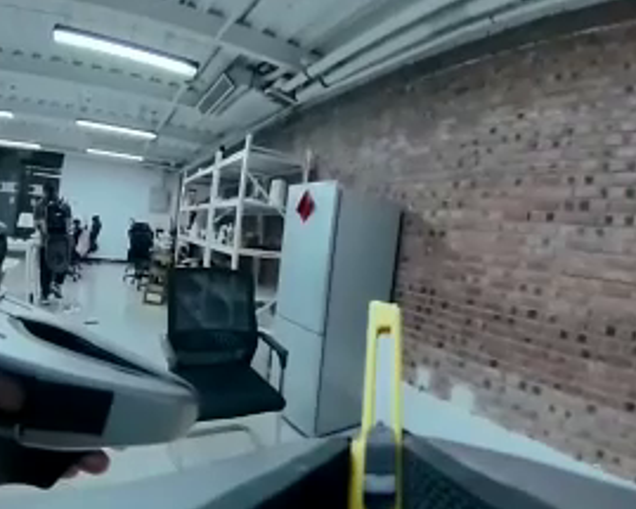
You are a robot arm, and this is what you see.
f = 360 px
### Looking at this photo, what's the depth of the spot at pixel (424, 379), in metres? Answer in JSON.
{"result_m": 1.96}

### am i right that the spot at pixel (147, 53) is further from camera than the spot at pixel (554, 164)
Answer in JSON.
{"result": true}

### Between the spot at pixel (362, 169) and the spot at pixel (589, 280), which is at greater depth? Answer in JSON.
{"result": "spot at pixel (362, 169)"}

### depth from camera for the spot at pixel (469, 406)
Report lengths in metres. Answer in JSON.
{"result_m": 1.68}

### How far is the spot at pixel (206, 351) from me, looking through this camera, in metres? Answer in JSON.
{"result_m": 1.74}

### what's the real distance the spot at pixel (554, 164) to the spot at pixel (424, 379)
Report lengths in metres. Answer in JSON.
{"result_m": 1.38}

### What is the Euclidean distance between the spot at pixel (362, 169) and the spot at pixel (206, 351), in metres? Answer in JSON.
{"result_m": 1.66}

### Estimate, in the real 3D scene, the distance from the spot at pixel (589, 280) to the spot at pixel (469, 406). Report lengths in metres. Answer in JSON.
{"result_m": 0.91}

